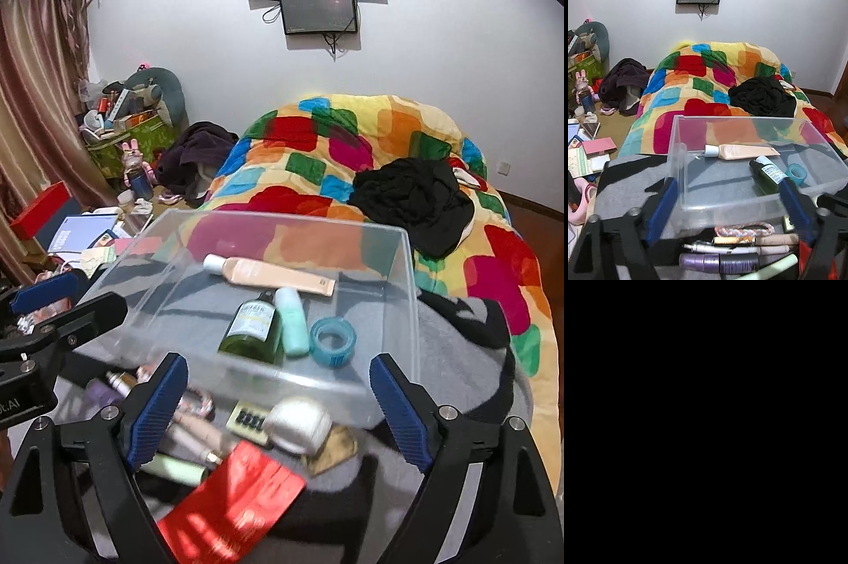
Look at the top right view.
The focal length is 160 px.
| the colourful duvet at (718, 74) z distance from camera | 74cm |
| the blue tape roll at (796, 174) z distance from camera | 25cm |
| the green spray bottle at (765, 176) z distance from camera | 21cm |
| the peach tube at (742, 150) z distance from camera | 29cm |
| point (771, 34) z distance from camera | 135cm |
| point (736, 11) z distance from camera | 118cm |
